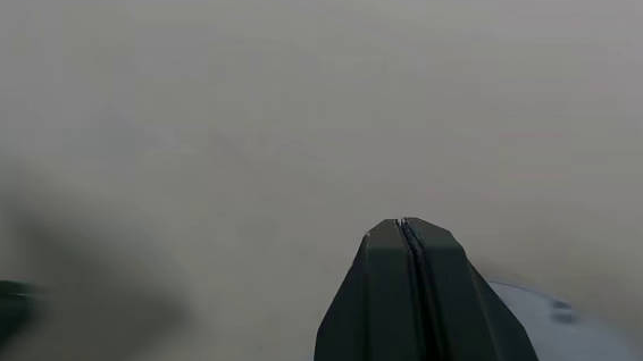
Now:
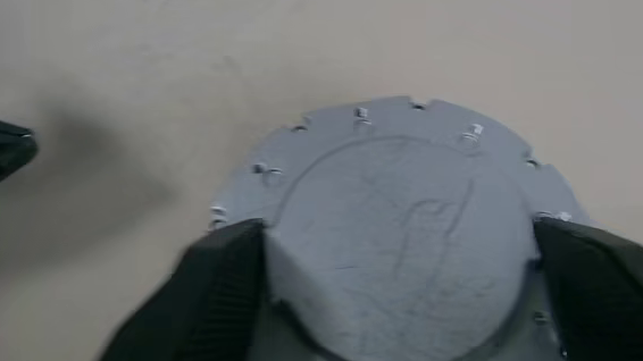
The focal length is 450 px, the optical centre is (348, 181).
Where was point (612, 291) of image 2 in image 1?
on the gripper
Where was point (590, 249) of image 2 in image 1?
on the gripper
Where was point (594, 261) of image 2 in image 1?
on the gripper
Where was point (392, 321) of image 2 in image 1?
out of view
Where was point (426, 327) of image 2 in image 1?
out of view
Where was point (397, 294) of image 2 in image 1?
out of view
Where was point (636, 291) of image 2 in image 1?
on the gripper
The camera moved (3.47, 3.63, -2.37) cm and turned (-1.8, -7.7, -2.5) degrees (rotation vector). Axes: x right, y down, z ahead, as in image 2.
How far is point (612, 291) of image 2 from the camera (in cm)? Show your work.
In image 1: it moves with the camera, so can't triangulate
Estimated depth ≈ 7.0 cm
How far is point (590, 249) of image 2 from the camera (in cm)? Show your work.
In image 1: it moves with the camera, so can't triangulate
Estimated depth ≈ 7.7 cm
